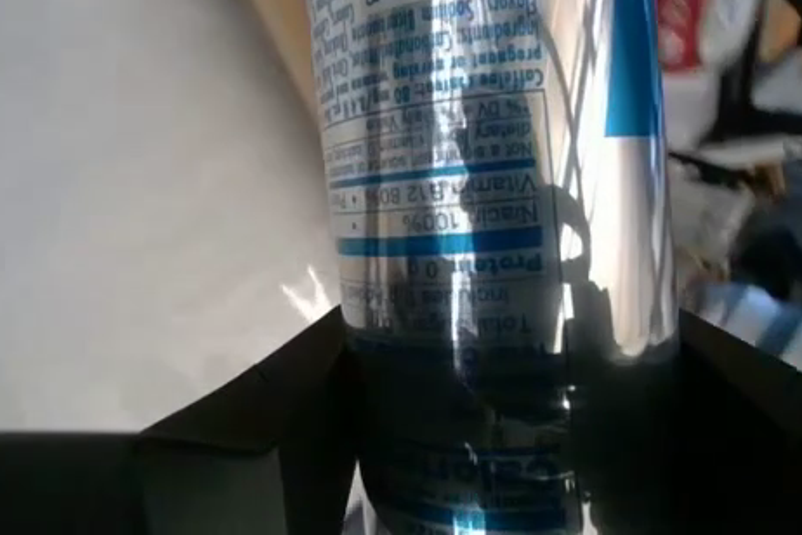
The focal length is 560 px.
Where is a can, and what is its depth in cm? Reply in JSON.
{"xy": [481, 13], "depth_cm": 7.3}
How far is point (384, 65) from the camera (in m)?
0.077
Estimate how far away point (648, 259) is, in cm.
8.0
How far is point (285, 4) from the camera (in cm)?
23.5
